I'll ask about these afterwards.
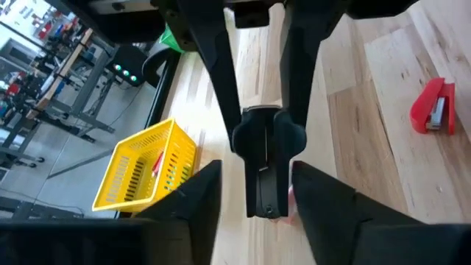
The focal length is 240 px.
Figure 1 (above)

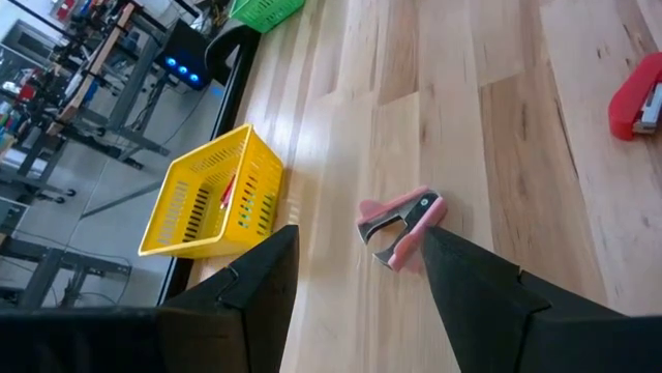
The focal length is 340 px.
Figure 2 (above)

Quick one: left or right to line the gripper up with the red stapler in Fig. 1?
right
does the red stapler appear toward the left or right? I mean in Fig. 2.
right
